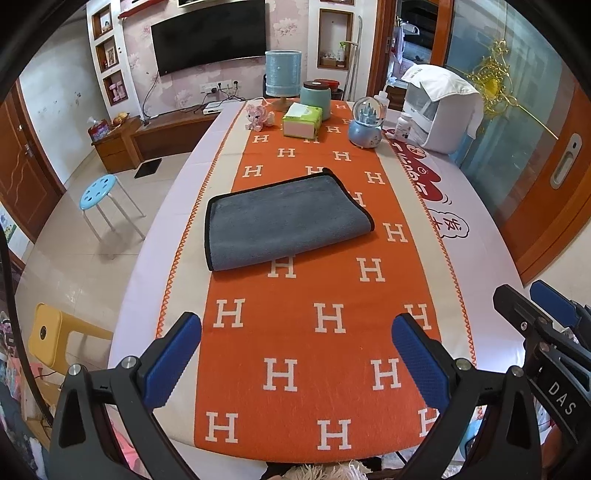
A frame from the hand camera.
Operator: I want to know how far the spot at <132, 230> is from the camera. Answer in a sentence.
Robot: From the lens, the spot at <132, 230> is about 1400 millimeters away.
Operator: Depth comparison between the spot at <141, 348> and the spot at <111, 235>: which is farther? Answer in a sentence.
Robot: Between the spot at <111, 235> and the spot at <141, 348>, the one that lies farther from the camera is the spot at <111, 235>.
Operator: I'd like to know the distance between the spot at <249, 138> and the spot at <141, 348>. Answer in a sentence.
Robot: The spot at <249, 138> and the spot at <141, 348> are 619 millimeters apart.
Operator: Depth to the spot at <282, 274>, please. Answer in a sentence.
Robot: Looking through the camera, the spot at <282, 274> is about 365 millimeters away.
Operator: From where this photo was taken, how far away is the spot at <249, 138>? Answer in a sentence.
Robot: The spot at <249, 138> appears at a camera distance of 628 millimeters.
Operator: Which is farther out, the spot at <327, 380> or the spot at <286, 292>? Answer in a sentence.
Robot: Out of the spot at <327, 380> and the spot at <286, 292>, the one further from the camera is the spot at <286, 292>.
